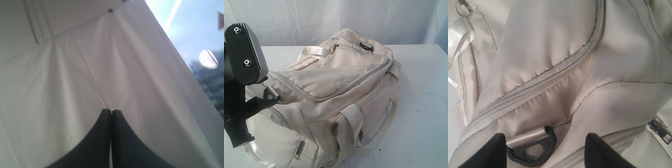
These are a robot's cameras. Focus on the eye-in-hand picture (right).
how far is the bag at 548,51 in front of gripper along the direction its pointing 88 mm
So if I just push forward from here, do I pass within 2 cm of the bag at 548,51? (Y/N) N
